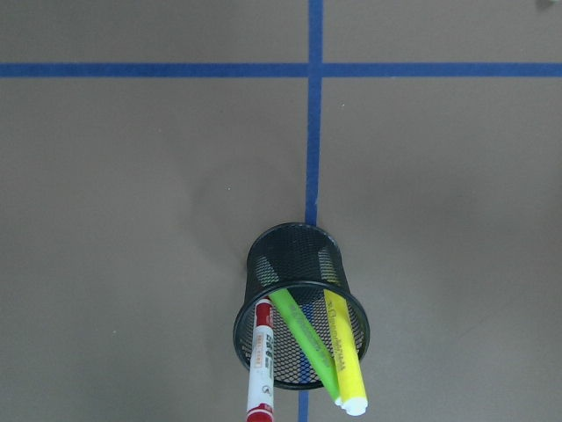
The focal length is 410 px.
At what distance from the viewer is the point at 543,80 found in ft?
0.98

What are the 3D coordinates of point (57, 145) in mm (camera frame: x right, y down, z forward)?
(-173, -49, 312)

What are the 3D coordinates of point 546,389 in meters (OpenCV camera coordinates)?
(0.274, 0.186, 0.416)

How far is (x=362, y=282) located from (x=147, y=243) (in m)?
0.19

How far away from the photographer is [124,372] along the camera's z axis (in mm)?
398

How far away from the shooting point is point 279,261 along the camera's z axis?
290 mm

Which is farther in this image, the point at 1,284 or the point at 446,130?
the point at 1,284

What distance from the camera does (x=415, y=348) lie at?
0.39 m

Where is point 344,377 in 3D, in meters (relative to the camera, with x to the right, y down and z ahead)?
(0.040, 0.105, 0.253)

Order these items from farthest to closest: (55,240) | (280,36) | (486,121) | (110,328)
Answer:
1. (110,328)
2. (55,240)
3. (486,121)
4. (280,36)

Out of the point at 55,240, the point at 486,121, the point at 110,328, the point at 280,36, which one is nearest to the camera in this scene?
the point at 280,36

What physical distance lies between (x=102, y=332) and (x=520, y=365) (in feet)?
1.34

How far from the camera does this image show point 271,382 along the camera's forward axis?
0.799 feet

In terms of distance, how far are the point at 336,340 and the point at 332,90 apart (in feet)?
0.59

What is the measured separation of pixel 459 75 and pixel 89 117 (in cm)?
27.7

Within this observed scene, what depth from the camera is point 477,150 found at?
318 mm

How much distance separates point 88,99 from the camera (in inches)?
11.79

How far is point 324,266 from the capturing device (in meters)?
0.28

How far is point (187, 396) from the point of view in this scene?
41.1 cm

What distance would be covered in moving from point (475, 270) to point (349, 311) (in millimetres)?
138

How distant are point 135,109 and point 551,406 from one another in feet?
1.64

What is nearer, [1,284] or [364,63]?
[364,63]
